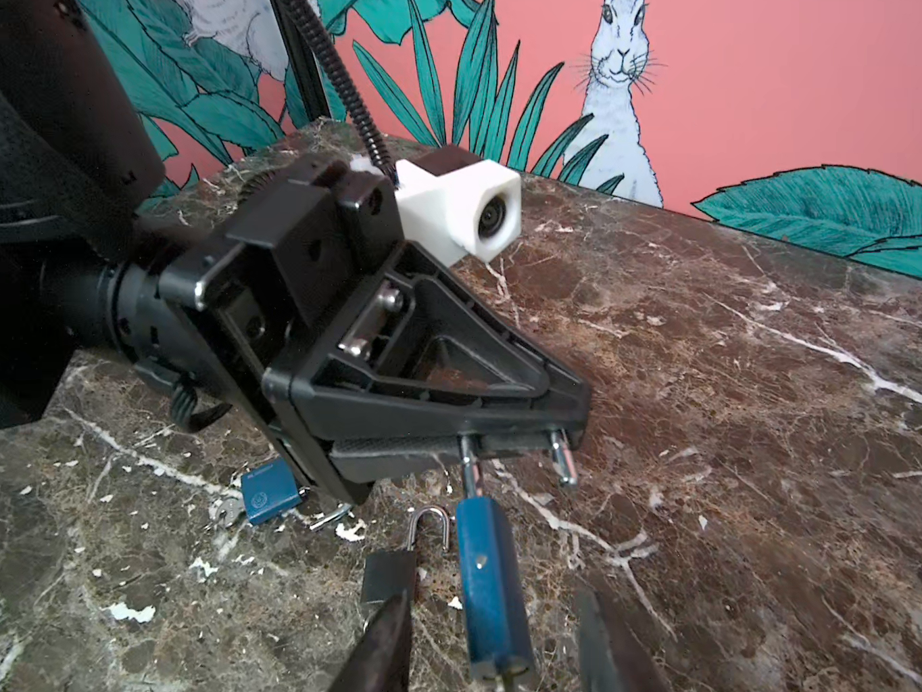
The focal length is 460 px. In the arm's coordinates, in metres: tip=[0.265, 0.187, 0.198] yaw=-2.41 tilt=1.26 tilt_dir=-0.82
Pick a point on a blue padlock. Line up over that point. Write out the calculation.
Blue padlock: pixel (503, 656)
Going straight down, the gripper lands at: (488, 632)
Offset right in the image ≈ 0.004 m
Offset up in the image ≈ -0.004 m
Image right, in the arm's axes = (cos(yaw), sin(yaw)) = (cos(-2.41), sin(-2.41)) = (-0.744, -0.668)
Image up, in the arm's axes = (-sin(yaw), cos(yaw)) = (0.668, -0.744)
Move = offset right × image right + offset up × image up = 0.004 × (-0.744, -0.668) + (-0.004) × (0.668, -0.744) = (-0.006, 0.000) m
Target = tip + move = (0.265, 0.187) + (-0.006, 0.000) = (0.259, 0.187) m
Length of the move = √((-0.006)² + 0.000²) = 0.006 m
Already lined up (within 0.02 m)? 0.006 < 0.02, so yes
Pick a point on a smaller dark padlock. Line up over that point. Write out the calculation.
Smaller dark padlock: pixel (390, 566)
Going straight down, the gripper lands at: (488, 632)
Offset right in the image ≈ -0.067 m
Offset up in the image ≈ 0.082 m
Image right, in the arm's axes = (cos(yaw), sin(yaw)) = (cos(-2.41), sin(-2.41)) = (-0.744, -0.668)
Image up, in the arm's axes = (-sin(yaw), cos(yaw)) = (0.668, -0.744)
Move = offset right × image right + offset up × image up = -0.067 × (-0.744, -0.668) + 0.082 × (0.668, -0.744) = (0.105, -0.016) m
Target = tip + move = (0.265, 0.187) + (0.105, -0.016) = (0.370, 0.171) m
Length of the move = √(0.105² + (-0.016)²) = 0.106 m
Already lined up (within 0.02 m)? 0.106 ≥ 0.02, so no
